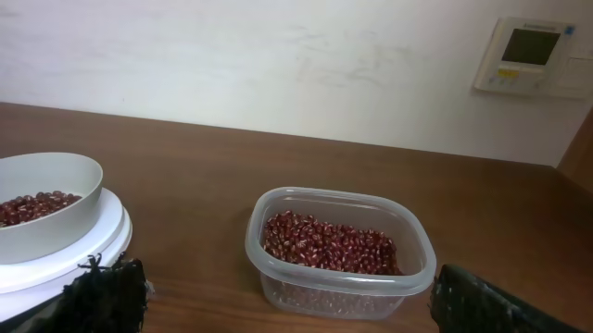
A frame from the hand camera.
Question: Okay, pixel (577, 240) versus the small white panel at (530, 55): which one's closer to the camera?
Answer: Pixel (577, 240)

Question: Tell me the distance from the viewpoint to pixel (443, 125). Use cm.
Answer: 60.2 cm

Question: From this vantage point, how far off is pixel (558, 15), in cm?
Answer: 49.4 cm

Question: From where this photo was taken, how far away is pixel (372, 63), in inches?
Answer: 21.8 in

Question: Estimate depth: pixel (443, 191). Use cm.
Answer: 49.6 cm

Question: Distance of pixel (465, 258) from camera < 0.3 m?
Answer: No

